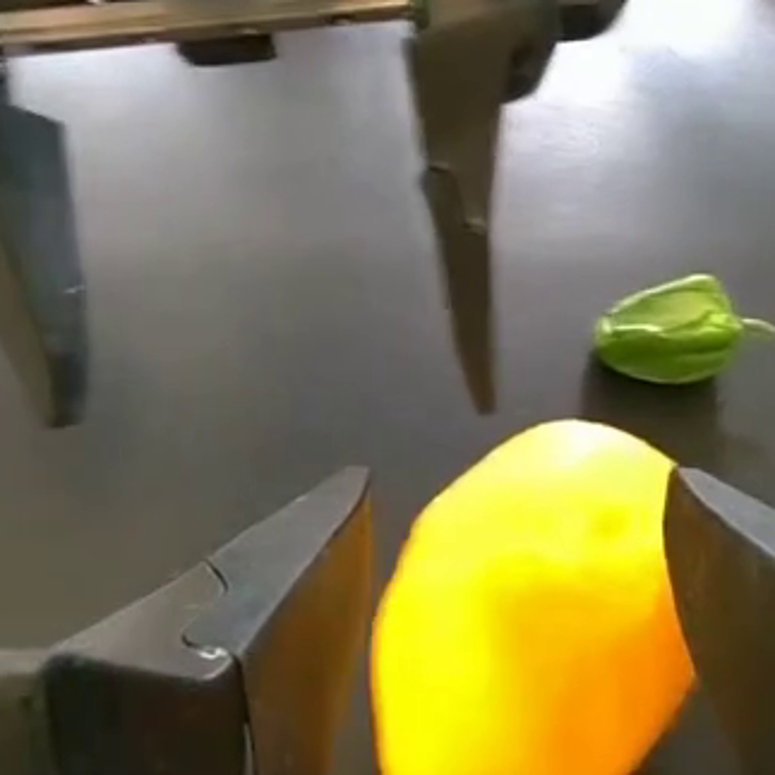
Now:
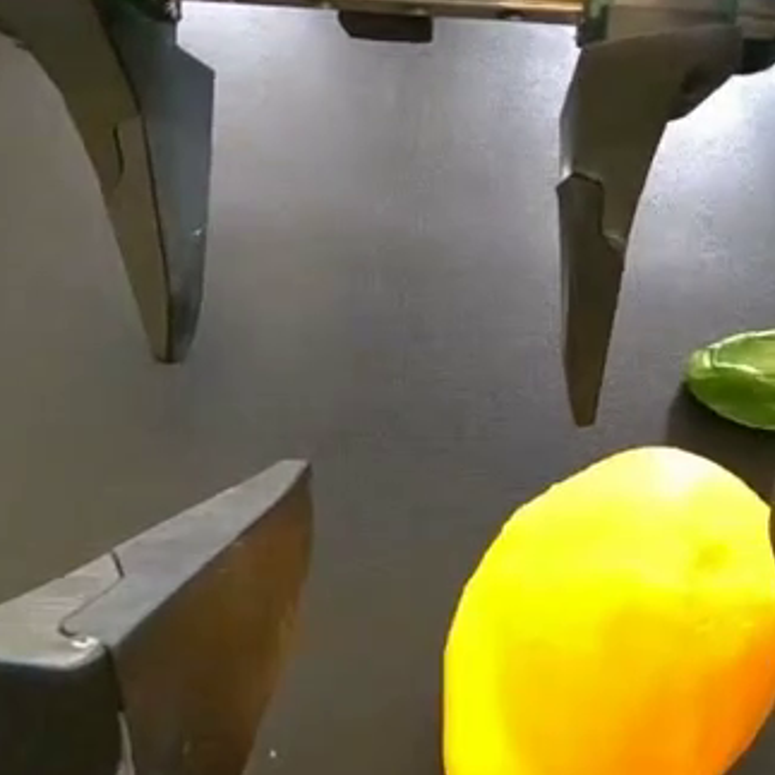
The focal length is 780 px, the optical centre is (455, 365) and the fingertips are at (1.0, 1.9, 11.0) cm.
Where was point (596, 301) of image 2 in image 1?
[469, 288]
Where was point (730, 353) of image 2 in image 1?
[628, 315]
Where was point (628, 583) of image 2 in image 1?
[532, 563]
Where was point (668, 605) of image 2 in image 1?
[570, 581]
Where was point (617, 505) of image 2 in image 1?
[519, 485]
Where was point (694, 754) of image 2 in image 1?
[619, 724]
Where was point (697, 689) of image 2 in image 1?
[610, 660]
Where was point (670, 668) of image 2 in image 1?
[581, 641]
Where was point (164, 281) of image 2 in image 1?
[40, 347]
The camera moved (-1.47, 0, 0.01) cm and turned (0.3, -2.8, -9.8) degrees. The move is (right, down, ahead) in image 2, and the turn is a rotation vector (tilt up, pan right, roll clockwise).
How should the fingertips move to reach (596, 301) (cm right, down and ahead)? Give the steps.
Same point in image 1: (469, 288)
Lens distortion: small
With the camera's turn undone = (469, 288) rotated by (-0.3, 2.8, 9.8) degrees = (520, 299)
Shift in x = 520 - 596 = -76 px
Pixels from centre = 520 - 455 = 65 px
Depth = (focal length · move right - pixels from centre · move ahead) / shift = (780 · (-1.47) - 65 · 0.01) / (-76) = (-1146.6 - 0.65) / (-76) = -1147.25 / (-76) = 15.1 cm
Right of the camera = (x - centre x) · depth / focal length = (596 - 455) · 15.1 / 780 = 2.7 cm
Down from the camera = (y - centre y) · depth / focal length = (301 - 365) · 15.1 / 780 = -1.2 cm
Offset = (right, down, depth) - fingertips = (2.7, -1.2, 15.1) - (1.0, 1.9, 11.0) = (1.7, -3.1, 4.1) cm
Between the fingers? no
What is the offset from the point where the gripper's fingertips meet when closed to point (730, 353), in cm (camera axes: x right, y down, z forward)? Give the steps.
Same point in image 1: (628, 315)
Lens distortion: small
With the camera's turn undone = (628, 315) rotated by (-0.3, 2.8, 9.8) degrees = (674, 352)
Shift in x = 674 - 730 = -56 px
Pixels from centre = 674 - 455 = 219 px
Depth = (focal length · move right - pixels from centre · move ahead) / shift = (780 · (-1.47) - 219 · 0.01) / (-56) = (-1146.6 - 2.19) / (-56) = -1148.79 / (-56) = 20.5 cm
Right of the camera = (x - centre x) · depth / focal length = (730 - 455) · 20.5 / 780 = 7.2 cm
Down from the camera = (y - centre y) · depth / focal length = (353 - 365) · 20.5 / 780 = -0.3 cm
Offset = (right, down, depth) - fingertips = (7.2, -0.3, 20.5) - (1.0, 1.9, 11.0) = (6.2, -2.2, 9.5) cm
Between the fingers? no
